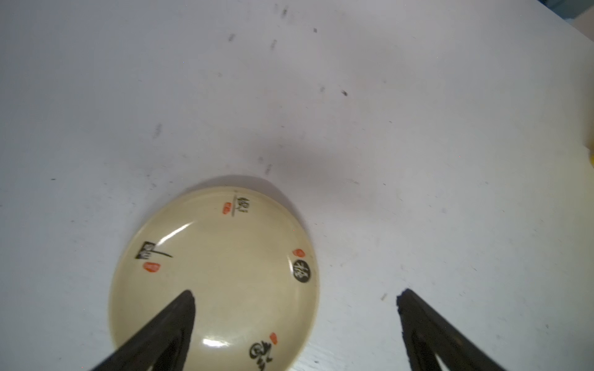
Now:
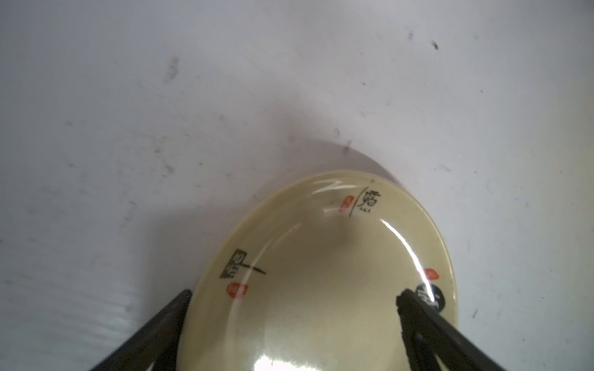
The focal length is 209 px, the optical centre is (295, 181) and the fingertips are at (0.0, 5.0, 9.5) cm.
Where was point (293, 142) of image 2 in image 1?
[229, 167]
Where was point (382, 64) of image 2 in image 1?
[298, 111]
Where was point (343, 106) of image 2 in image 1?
[266, 142]
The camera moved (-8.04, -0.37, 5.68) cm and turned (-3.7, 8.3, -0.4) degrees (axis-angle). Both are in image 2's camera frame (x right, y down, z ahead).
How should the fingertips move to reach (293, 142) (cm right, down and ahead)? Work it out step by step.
Same point in image 1: (229, 167)
Lens distortion: small
Corrected for the turn = (229, 167) rotated by (3.7, -8.3, 0.4) degrees = (193, 151)
Shift in x = 193 - 293 = -100 px
Pixels from centre = 193 - 295 = -102 px
Depth = (focal length * move right - pixels from centre * move ahead) / shift = (209 * (-8.04) - (-102) * 5.68) / (-100) = (-1680.36 - (-579.36)) / (-100) = -1101 / (-100) = 11.0 cm
Right of the camera ~ -0.1 cm
Down from the camera ~ -1.9 cm
Offset = (right, down, depth) - fingertips = (-0.1, -1.9, 11.0) - (0.0, 5.0, 9.5) = (-0.1, -6.9, 1.5) cm
Would the fingertips close on that exact spot? no
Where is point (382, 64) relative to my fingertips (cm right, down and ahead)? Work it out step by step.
Same point in image 1: (298, 111)
Lens distortion: small
Corrected for the turn = (298, 111) rotated by (3.7, -8.3, 0.4) degrees = (268, 95)
Shift in x = 268 - 382 = -114 px
Pixels from centre = 268 - 295 = -27 px
Depth = (focal length * move right - pixels from centre * move ahead) / shift = (209 * (-8.04) - (-27) * 5.68) / (-114) = (-1680.36 - (-153.36)) / (-114) = -1527 / (-114) = 13.4 cm
Right of the camera ~ 5.6 cm
Down from the camera ~ -7.0 cm
Offset = (right, down, depth) - fingertips = (5.6, -7.0, 13.4) - (0.0, 5.0, 9.5) = (5.6, -12.0, 3.9) cm
Would the fingertips close on that exact spot? no
